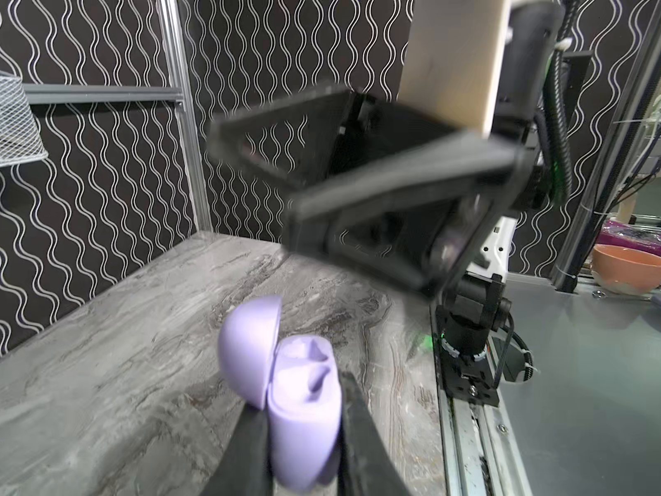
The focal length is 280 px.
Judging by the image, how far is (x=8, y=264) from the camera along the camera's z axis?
0.463 metres

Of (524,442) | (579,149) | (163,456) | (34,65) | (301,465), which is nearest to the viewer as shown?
(301,465)

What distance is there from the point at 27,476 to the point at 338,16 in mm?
867

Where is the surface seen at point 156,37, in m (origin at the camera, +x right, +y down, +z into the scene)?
(-0.462, -0.521, 0.669)

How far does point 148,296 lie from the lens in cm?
59.9

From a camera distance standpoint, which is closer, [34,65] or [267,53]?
[34,65]

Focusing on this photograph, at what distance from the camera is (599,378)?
0.486m

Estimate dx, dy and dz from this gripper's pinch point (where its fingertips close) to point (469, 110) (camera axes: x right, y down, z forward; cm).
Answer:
(6.8, -10.1, 2.5)

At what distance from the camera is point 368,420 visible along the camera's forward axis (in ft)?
0.248

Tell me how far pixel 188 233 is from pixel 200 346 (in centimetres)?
51.3

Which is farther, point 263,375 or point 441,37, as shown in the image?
point 441,37

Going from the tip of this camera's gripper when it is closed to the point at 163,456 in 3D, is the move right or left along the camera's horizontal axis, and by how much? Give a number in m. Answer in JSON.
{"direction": "left", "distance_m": 0.202}

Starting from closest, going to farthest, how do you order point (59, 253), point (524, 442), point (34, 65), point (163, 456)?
point (163, 456)
point (524, 442)
point (34, 65)
point (59, 253)

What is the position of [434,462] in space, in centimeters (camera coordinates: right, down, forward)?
(12.5, 24.4, 36.7)

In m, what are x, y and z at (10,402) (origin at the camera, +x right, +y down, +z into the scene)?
(-0.472, 0.214, 0.384)

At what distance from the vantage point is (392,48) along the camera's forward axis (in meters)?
0.591

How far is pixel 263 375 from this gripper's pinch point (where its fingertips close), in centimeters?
2.9

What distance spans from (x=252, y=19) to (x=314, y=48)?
0.176 meters

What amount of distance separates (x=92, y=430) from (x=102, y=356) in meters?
0.136

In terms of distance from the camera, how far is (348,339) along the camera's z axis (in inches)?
20.72

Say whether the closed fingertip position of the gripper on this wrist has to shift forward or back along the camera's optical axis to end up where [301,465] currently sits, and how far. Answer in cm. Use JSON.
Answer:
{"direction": "back", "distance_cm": 2.6}

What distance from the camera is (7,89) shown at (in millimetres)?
332

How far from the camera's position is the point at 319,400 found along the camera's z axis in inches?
2.88

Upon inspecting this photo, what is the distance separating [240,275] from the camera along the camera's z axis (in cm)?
68.6

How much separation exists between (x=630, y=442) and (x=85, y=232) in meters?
0.991

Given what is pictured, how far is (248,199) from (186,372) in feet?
1.771

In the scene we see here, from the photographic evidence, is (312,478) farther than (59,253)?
No
